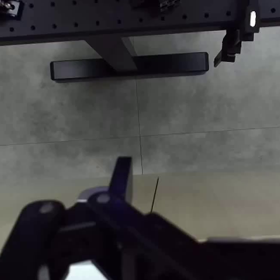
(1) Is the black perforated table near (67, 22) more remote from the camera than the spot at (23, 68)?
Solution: No.
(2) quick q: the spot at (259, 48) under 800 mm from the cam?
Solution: No.
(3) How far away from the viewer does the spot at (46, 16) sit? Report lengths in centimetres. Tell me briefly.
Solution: The camera is separated from the spot at (46, 16) by 46.5 cm.
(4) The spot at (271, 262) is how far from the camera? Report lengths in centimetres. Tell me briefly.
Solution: From the lens, the spot at (271, 262) is about 8.6 cm away.
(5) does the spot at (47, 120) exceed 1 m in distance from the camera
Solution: Yes.
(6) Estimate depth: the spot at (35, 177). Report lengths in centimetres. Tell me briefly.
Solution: The range from the camera to the spot at (35, 177) is 128.5 cm.
